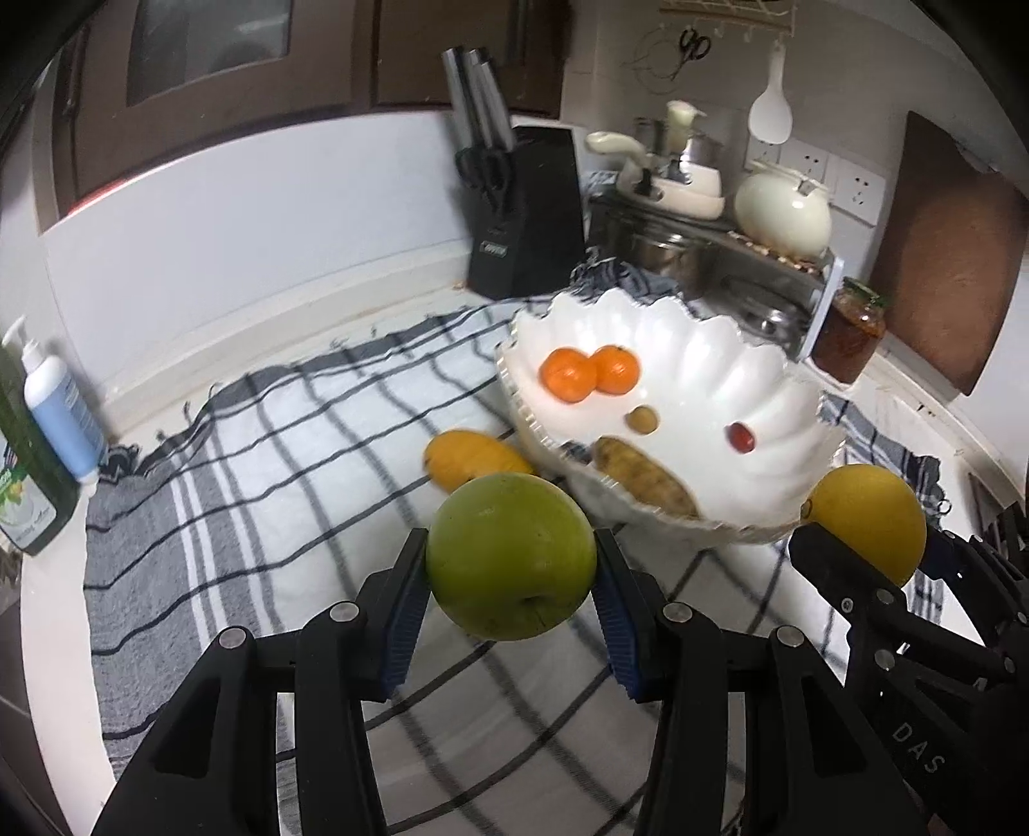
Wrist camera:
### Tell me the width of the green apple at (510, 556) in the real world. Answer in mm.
Around 45 millimeters across.

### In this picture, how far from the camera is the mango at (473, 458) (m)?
Roughly 0.248 meters from the viewpoint.

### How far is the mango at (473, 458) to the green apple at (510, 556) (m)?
My estimate is 0.159 meters.

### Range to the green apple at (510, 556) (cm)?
I'd say 9.1 centimeters.

